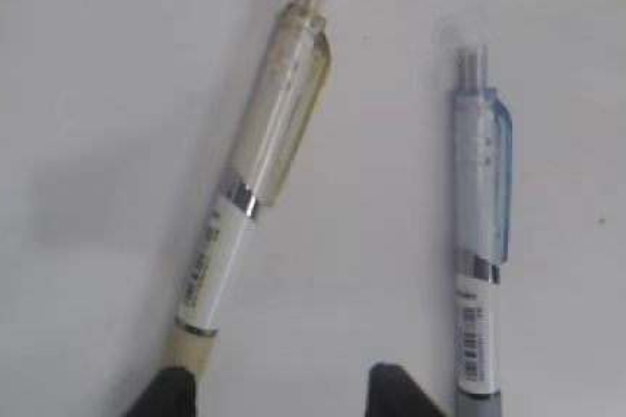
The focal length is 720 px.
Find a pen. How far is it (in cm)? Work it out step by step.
Location: (482, 126)
Endpoints: (456, 252), (507, 252)
Apparent size = 507 - 456 = 51 px
Physical size: about 1.4 cm
Distance = focal length * physical size / apparent size = 720 * 1.4 / 51 = 19.8 cm
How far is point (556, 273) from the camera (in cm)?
20.5
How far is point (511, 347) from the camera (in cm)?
20.8
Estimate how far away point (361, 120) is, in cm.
18.8
